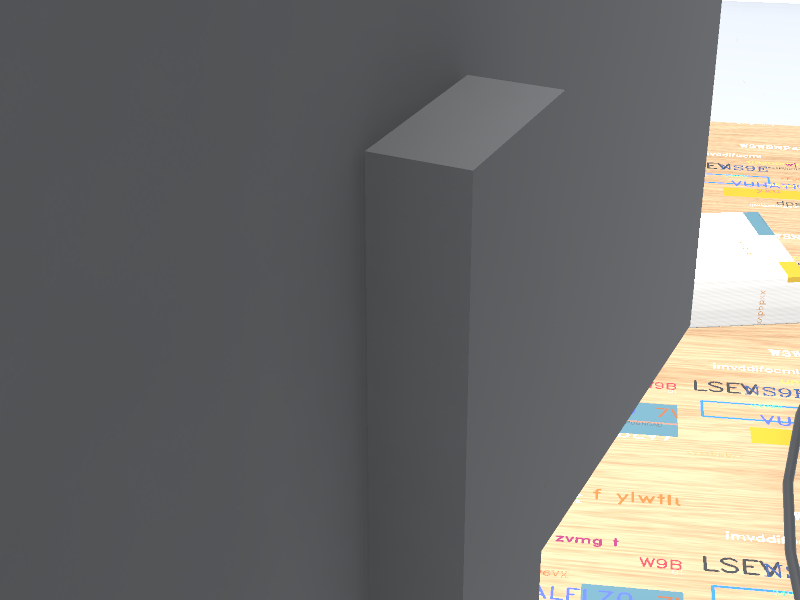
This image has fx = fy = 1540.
> Quick one: depth of the spot at (156,303)? Use cm. Round it.
27 centimeters
> How distant is the spot at (156,303) from the spot at (706,193)? Use cm. Round it.
79 centimeters
> which is deeper the spot at (578,463) or the spot at (434,255)
the spot at (578,463)
> What's farther from the viewpoint: the spot at (706,193) or the spot at (626,383)?
the spot at (706,193)
